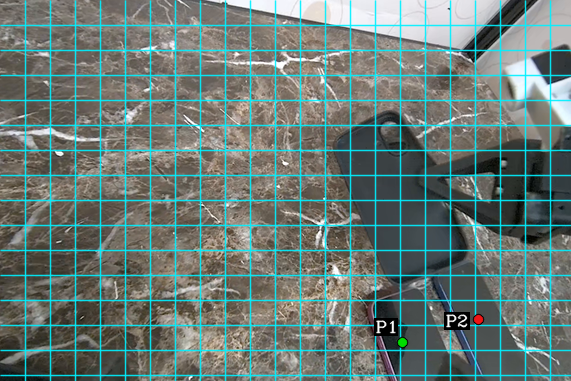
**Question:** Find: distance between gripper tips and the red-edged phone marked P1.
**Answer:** Looks like 23.4 centimetres.

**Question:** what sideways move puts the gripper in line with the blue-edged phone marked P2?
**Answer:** Just about 21.7 centimetres to the right.

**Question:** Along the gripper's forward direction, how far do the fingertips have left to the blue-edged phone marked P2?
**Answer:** The blue-edged phone marked P2: 18.0 centimetres.

